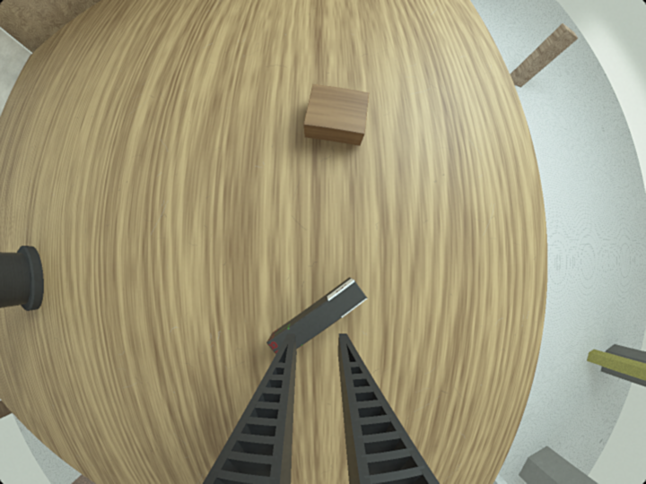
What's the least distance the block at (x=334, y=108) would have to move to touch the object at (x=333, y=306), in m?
0.106 m
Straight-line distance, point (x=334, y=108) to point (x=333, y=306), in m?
0.145 m
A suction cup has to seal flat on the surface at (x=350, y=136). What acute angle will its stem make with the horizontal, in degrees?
0°
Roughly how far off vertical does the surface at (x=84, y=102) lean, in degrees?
90°
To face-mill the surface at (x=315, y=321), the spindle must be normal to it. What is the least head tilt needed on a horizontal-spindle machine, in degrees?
90°
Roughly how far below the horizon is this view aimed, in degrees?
86°
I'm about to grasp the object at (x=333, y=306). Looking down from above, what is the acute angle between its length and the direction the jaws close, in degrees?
36°
